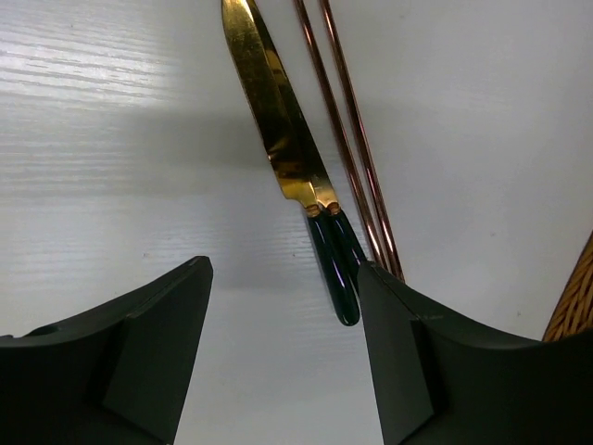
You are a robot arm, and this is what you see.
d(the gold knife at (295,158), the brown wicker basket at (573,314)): 26 cm
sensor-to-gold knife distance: 18 cm
